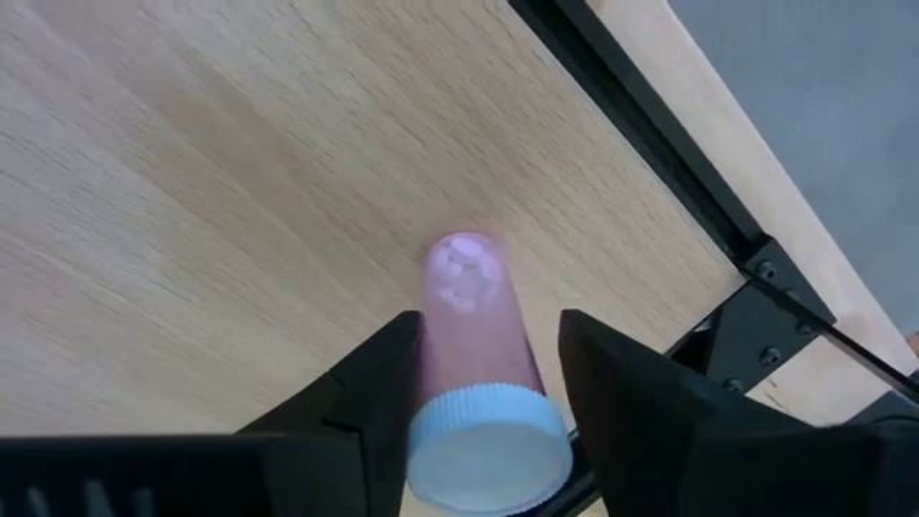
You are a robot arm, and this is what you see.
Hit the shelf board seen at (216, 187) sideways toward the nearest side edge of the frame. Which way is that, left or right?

left

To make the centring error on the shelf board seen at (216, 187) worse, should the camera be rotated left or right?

right

